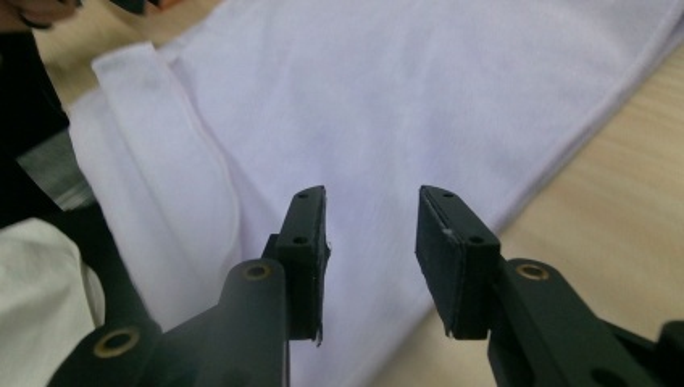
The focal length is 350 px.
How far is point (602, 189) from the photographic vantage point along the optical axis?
0.550 feet

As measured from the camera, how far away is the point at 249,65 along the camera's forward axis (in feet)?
0.984

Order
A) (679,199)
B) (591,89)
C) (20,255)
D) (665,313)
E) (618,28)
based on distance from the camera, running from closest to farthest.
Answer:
(665,313) → (679,199) → (591,89) → (618,28) → (20,255)

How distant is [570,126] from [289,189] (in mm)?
162

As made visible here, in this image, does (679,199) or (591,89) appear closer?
(679,199)

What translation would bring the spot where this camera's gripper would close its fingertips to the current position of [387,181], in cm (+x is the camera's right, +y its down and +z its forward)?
(1.7, -1.3, 8.6)

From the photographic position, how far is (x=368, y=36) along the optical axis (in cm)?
28.5

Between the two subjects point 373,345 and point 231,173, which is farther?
point 231,173

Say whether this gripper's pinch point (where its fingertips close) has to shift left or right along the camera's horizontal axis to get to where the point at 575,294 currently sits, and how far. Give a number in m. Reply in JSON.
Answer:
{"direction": "right", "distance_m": 0.033}

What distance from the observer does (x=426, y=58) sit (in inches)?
9.92

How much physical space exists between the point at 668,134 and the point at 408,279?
5.97 inches

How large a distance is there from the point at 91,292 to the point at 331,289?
0.610ft

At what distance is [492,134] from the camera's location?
200mm

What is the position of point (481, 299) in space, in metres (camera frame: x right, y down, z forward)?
(0.030, 0.023, 0.074)

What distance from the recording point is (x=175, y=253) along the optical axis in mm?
194

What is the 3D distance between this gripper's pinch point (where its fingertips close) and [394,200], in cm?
8.0

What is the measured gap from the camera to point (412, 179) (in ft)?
0.640

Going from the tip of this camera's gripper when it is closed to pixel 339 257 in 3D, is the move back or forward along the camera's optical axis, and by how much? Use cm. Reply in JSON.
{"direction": "forward", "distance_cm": 6.6}

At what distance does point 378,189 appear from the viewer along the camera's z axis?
197 mm

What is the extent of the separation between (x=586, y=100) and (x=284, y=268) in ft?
0.685

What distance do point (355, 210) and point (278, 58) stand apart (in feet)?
0.562

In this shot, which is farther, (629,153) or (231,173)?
(231,173)

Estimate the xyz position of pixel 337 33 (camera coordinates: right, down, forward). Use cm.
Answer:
(-0.3, -13.6, 29.7)

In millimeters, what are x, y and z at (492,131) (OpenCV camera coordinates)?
(87, -36, 202)

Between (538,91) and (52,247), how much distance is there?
0.360m

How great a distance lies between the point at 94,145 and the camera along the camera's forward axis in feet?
0.827

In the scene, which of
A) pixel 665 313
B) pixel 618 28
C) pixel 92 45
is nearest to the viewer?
pixel 665 313
